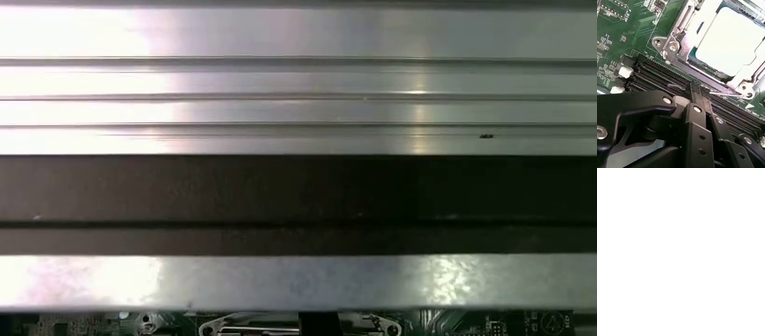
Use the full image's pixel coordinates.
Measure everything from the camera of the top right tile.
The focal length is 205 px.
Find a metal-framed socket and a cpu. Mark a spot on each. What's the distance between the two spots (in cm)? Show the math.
Metal-framed socket: pixel (675, 36), depth ≈ 15.6 cm
Cpu: pixel (731, 38), depth ≈ 15.2 cm
Gap across the image ≈ 4.2 cm
Depth gap = 15.6 − 15.2 = 0.4 cm
Total distance = √(gap across the image² + depth gap²) = √(4.2² + 0.4²) = 4.2 cm
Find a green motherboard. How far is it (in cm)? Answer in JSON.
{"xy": [608, 33], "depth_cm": 16.3}
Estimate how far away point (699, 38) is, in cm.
15.4
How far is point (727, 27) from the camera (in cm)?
14.8
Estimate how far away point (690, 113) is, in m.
0.110
